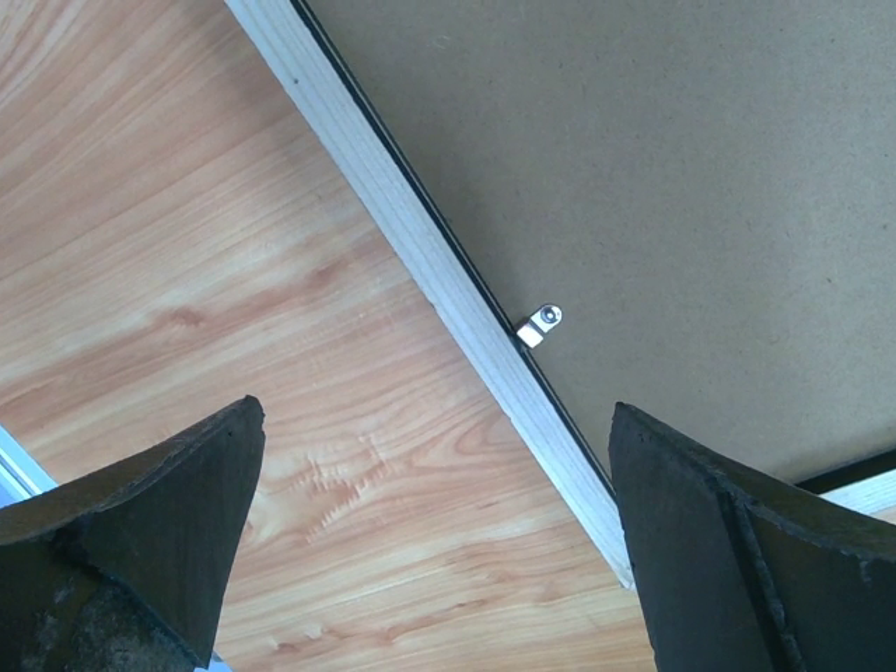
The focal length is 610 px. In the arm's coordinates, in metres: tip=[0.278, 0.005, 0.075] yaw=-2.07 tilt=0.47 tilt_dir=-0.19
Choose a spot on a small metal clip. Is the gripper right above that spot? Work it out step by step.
Small metal clip: pixel (538, 325)
Spot straight below the gripper: (459, 326)
Offset right in the picture ≈ 0.025 m
Offset up in the picture ≈ -0.002 m
Picture right, in the arm's axes = (cos(yaw), sin(yaw)) = (cos(-2.07), sin(-2.07)) = (-0.479, -0.878)
Picture up, in the arm's axes = (-sin(yaw), cos(yaw)) = (0.878, -0.479)
Move = offset right × picture right + offset up × picture up = 0.025 × (-0.479, -0.878) + (-0.002) × (0.878, -0.479) = (-0.014, -0.021) m
Target = tip + move = (0.278, 0.005) + (-0.014, -0.021) = (0.264, -0.016) m
Length of the move = √((-0.014)² + (-0.021)²) = 0.025 m
Lined up (within 0.02 m)? 0.025 ≥ 0.02, so no
